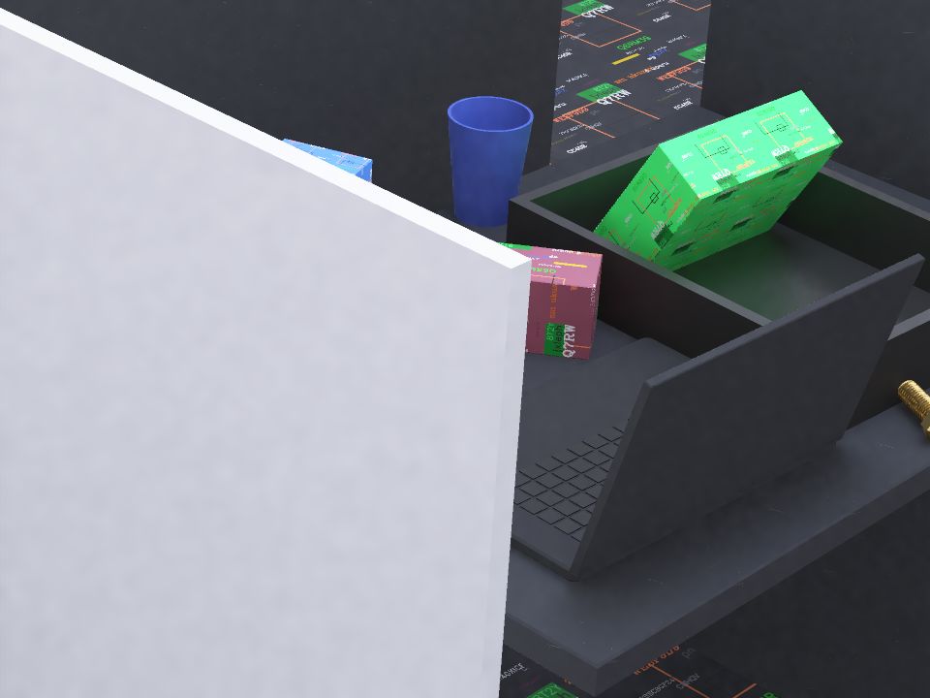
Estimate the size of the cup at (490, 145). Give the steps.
Actual size ~ 12.9 cm
Opposite edges: (490, 97), (490, 226)
Size in pixels = 226 - 97 = 129 px
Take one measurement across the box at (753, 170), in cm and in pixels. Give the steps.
Actual size ~ 24.6 cm
Opposite edges: (601, 235), (836, 135)
Size in pixels = sqrt((836 - 601)**2 + (235 - 135)**2) = 255 px
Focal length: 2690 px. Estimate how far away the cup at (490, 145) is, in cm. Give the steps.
Distance = focal length * actual size / size in pixels = 2690 * 12.9 / 129 = 269.0 cm
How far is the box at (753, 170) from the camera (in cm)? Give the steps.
Distance = focal length * actual size / size in pixels = 2690 * 24.6 / 255 = 259.5 cm
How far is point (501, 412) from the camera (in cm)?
177.7
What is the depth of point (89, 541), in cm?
217.5
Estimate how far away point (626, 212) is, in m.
2.513
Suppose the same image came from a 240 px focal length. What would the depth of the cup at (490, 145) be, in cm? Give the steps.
Distance = focal length * actual size / size in pixels = 240 * 12.9 / 129 = 24.0 cm
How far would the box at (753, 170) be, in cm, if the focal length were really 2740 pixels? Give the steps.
Distance = focal length * actual size / size in pixels = 2740 * 24.6 / 255 = 264.3 cm
